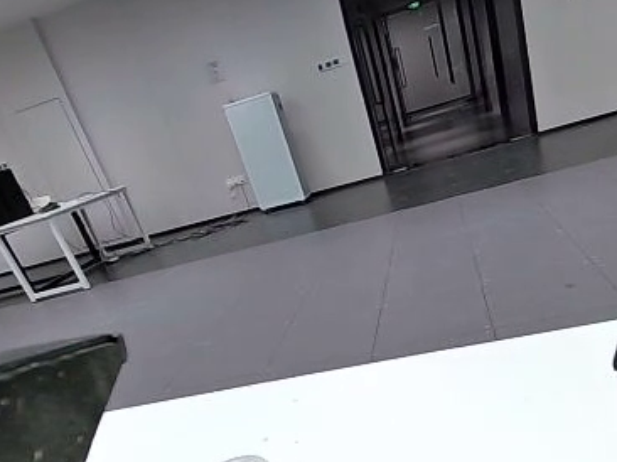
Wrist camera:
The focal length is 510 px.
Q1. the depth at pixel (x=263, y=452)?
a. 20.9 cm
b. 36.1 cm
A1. b. 36.1 cm

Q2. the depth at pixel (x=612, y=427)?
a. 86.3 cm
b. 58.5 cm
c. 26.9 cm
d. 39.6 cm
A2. c. 26.9 cm

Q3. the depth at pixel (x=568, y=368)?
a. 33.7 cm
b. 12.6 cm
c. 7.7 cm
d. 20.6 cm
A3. a. 33.7 cm

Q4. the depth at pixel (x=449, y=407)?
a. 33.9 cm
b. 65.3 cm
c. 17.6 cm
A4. a. 33.9 cm

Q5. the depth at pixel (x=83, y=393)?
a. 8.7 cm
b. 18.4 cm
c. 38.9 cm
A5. a. 8.7 cm

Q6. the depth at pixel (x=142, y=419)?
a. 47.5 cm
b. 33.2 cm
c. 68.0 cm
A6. a. 47.5 cm

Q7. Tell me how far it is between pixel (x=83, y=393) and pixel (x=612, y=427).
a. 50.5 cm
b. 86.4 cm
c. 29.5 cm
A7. c. 29.5 cm

